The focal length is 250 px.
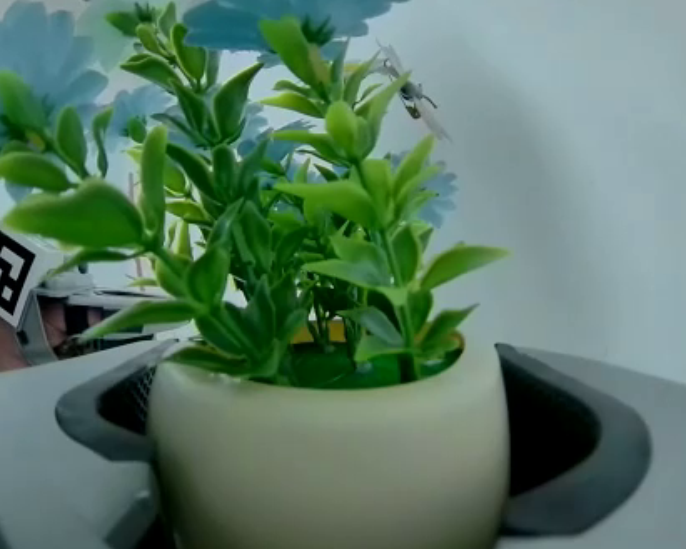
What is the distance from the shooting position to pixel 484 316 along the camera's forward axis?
28.9cm

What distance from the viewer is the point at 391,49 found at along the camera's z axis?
27.4 centimetres

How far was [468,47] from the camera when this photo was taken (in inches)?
8.49

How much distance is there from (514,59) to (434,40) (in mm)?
115

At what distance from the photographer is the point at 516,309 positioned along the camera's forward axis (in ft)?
0.860

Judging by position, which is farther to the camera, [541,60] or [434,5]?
[434,5]

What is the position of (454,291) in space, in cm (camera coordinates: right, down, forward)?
(14.0, 2.4, 30.9)

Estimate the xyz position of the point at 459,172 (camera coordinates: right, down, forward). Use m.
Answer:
(0.143, -0.118, 0.272)

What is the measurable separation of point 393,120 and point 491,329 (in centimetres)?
30.9

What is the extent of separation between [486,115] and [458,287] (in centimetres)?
21.1

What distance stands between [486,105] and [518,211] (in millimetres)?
129

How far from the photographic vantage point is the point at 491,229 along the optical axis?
0.264 m

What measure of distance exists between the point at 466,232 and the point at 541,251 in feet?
0.287

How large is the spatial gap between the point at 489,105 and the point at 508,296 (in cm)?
22.2

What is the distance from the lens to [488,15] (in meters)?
0.183

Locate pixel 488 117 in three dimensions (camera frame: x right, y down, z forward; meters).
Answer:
(0.172, -0.173, 0.232)

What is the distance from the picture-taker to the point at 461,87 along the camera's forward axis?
0.239m

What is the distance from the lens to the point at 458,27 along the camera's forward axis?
0.212 m

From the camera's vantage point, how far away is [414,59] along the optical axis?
0.264 m
